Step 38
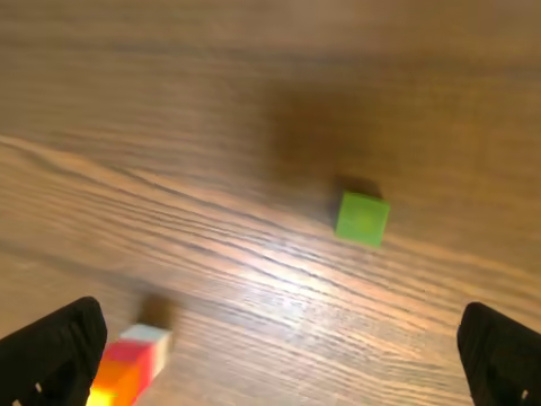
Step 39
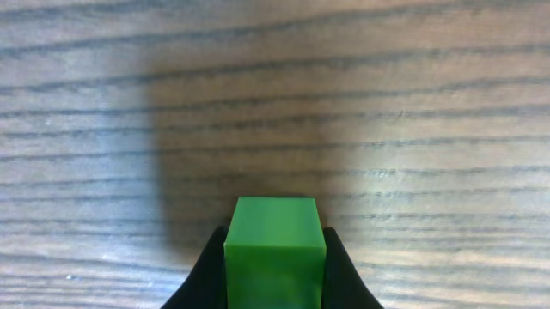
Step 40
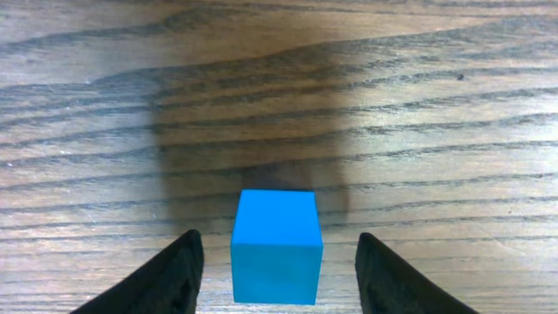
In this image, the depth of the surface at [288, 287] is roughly 83mm.
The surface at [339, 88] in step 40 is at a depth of 85mm.
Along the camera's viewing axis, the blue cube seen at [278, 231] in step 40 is 82mm out.
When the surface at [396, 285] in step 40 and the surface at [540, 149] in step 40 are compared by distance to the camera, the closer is the surface at [396, 285] in step 40.
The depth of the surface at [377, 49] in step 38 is 232mm.
